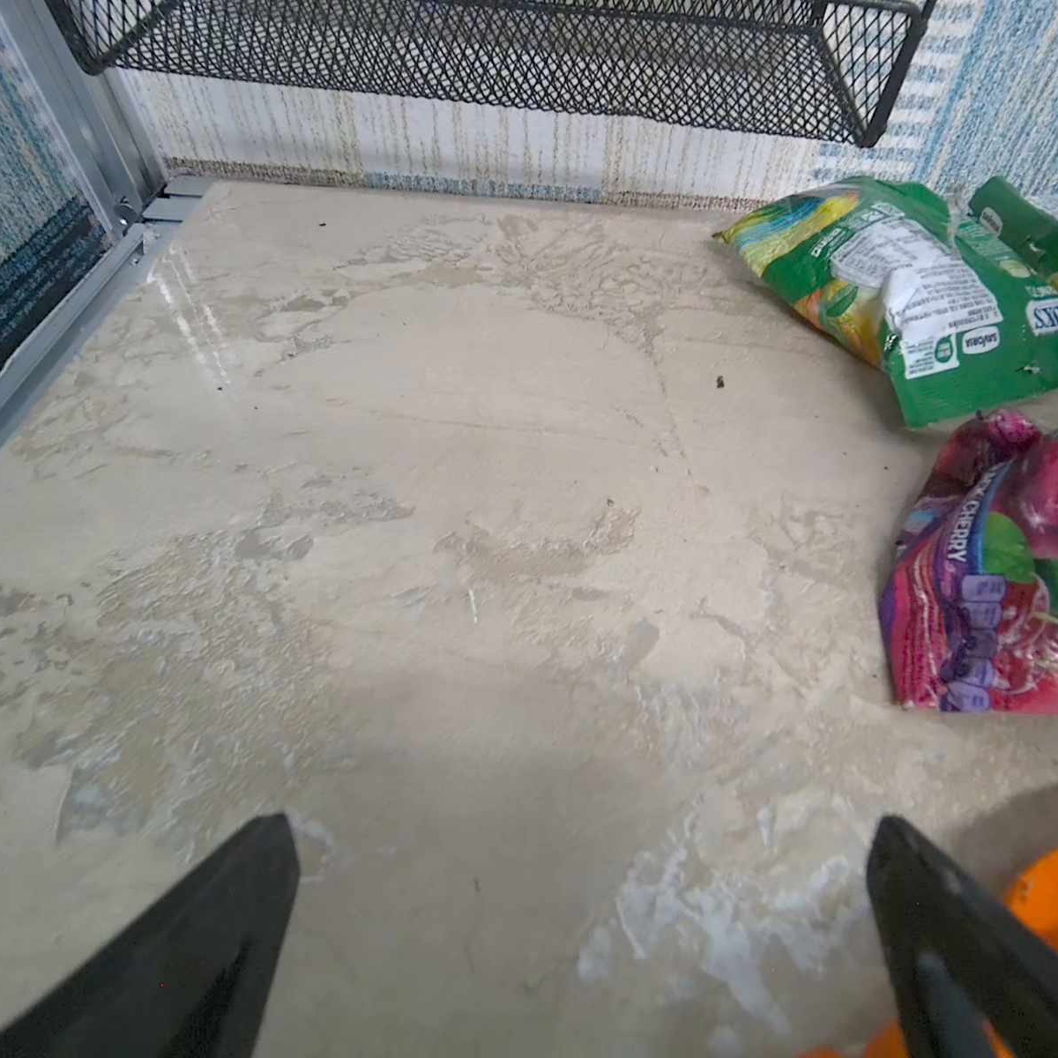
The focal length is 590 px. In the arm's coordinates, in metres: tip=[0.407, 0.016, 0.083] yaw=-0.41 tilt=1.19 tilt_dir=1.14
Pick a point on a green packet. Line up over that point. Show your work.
Green packet: at (893, 273)
Going straight down, the gripper lands at: (555, 927)
Gap right in the picture ≈ 0.139 m
Gap up in the picture ≈ 0.211 m
Picture right, in the arm's axes = (cos(yaw), sin(yaw)) = (cos(-0.41), sin(-0.41)) = (0.917, -0.399)
Picture up, in the arm's axes = (-sin(yaw), cos(yaw)) = (0.399, 0.917)
Move = gap right × picture right + gap up × picture up = 0.139 × (0.917, -0.399) + 0.211 × (0.399, 0.917) = (0.212, 0.138) m
Target = tip + move = (0.407, 0.016) + (0.212, 0.138) = (0.619, 0.154) m
Length of the move = √(0.212² + 0.138²) = 0.253 m
Lined up before the move (within 0.02 m)? 0.253 ≥ 0.02, so no
